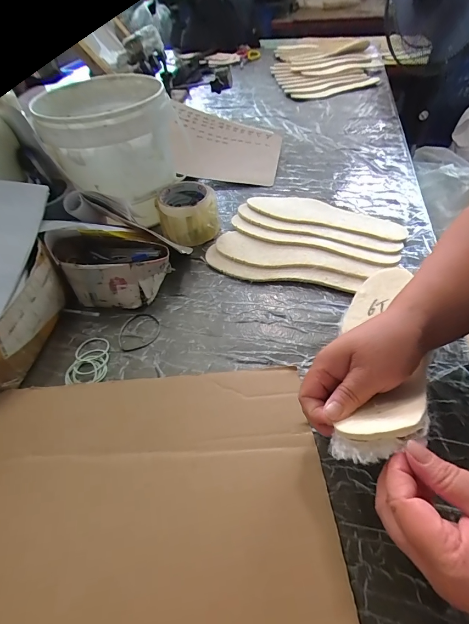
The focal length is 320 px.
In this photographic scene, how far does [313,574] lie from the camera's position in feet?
0.836

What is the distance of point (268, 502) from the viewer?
11.42 inches

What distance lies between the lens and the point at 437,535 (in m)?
0.176

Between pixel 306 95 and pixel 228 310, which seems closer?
pixel 228 310

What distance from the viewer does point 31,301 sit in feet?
1.252

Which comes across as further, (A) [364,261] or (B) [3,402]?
(A) [364,261]

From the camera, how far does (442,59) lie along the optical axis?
1.074m

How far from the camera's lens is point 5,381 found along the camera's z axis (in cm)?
36.8

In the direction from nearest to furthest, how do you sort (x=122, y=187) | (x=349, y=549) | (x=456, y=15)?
(x=349, y=549), (x=122, y=187), (x=456, y=15)

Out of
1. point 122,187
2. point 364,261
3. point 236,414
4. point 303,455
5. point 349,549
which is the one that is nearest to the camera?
point 349,549

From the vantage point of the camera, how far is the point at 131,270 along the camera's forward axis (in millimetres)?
436

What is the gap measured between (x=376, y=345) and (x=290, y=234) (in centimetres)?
31.4

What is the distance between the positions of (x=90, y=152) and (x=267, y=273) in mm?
308

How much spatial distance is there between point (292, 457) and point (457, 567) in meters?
0.159

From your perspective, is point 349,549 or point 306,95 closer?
point 349,549

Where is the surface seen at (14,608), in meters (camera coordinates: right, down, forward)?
(-0.169, 0.228, 0.245)

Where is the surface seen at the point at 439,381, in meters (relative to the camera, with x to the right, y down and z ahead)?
(0.228, 0.077, 0.354)

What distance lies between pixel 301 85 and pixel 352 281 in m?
0.899

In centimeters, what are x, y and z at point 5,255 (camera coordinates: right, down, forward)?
(-30.3, -7.4, 42.1)

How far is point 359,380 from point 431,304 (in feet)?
0.315

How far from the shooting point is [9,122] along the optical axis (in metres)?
0.468

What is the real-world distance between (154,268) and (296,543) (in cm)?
35.7

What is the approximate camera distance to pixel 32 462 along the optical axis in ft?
1.044
